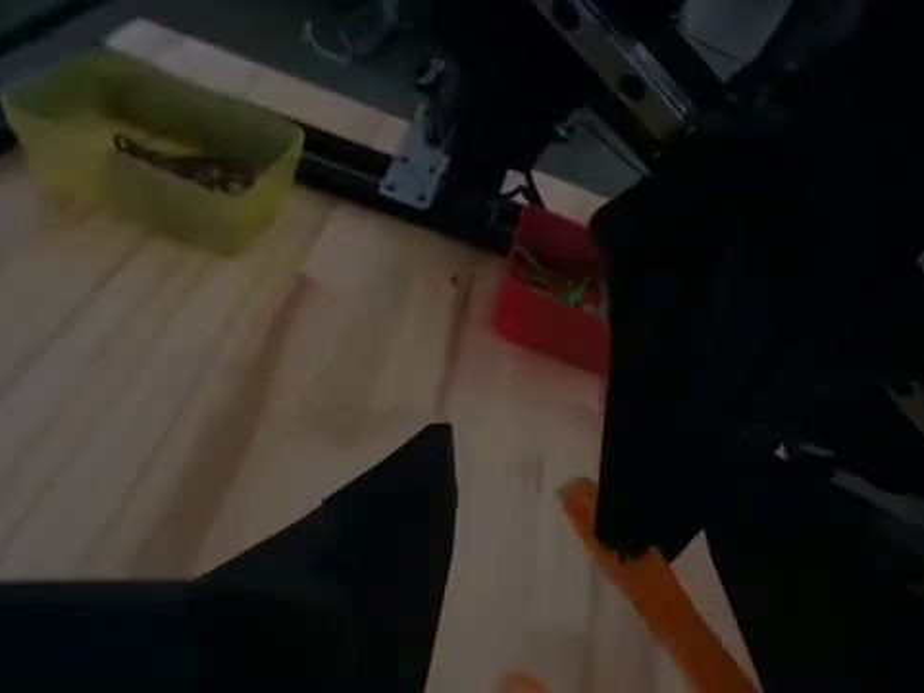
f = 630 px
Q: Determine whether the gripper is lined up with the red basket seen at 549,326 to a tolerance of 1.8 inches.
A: No.
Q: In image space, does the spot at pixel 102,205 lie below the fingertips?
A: No.
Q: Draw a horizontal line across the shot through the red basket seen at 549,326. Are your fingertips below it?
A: Yes.
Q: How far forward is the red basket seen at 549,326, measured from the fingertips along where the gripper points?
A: 41.5 centimeters.
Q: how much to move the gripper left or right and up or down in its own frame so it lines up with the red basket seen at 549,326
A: Right by 0.8 centimeters and down by 10.6 centimeters.
